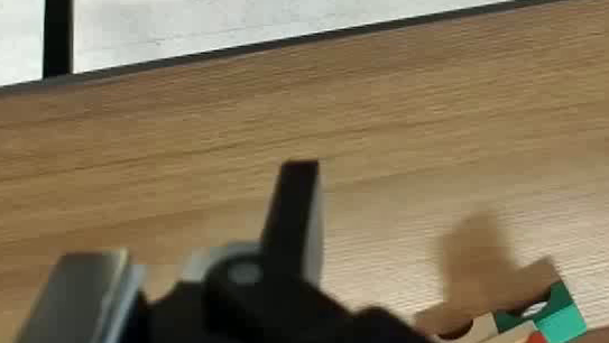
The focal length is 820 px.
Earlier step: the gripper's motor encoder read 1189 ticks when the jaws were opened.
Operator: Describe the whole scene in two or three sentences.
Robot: A blurry dark gripper reaches in from the bottom of the view over a wood-grain tabletop. A few coloured pieces, some with curved cut-outs, sit at the bottom right. A pale surface is visible beyond the table's dark edge at the top.
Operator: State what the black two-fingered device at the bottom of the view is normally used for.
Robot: It is used for grasping and moving objects.
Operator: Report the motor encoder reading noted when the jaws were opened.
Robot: 1189 ticks
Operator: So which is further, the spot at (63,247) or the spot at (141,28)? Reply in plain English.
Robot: Between the spot at (63,247) and the spot at (141,28), the greater distance from the camera belongs to the spot at (141,28).
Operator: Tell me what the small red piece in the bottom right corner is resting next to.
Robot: A green block and tan wooden pieces
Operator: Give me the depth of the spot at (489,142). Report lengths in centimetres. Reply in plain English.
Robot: The image puts the spot at (489,142) at a depth of 55.8 cm.
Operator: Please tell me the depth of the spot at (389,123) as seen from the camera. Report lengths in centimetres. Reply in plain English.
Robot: From the lens, the spot at (389,123) is about 54.8 cm away.
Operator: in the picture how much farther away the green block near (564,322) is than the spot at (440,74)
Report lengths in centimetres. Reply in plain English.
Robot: The offset in depth of the green block near (564,322) relative to the spot at (440,74) is 8.2 cm.
